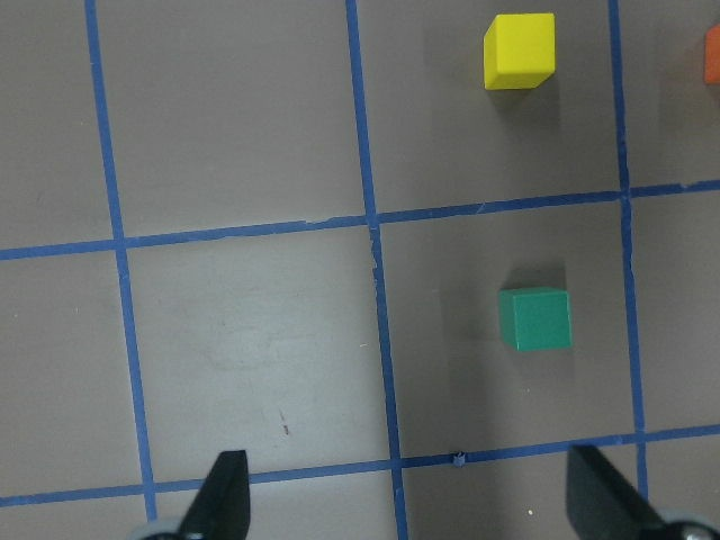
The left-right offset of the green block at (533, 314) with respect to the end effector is thirteen centimetres to the right.
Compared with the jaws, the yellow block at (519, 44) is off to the right.
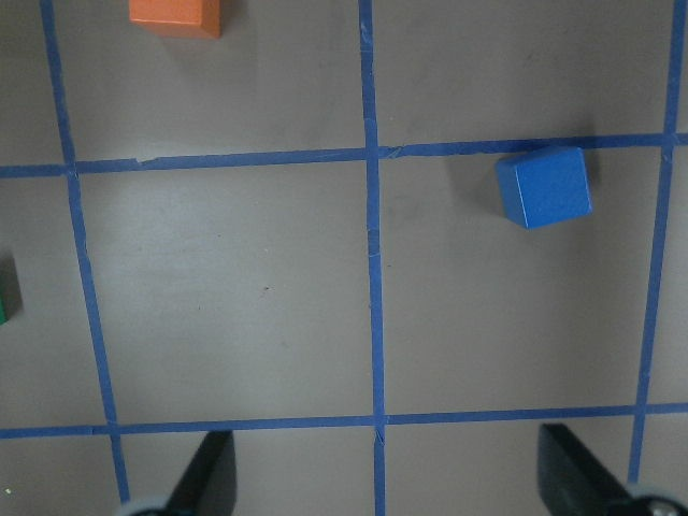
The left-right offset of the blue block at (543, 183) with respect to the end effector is thirteen centimetres to the right.
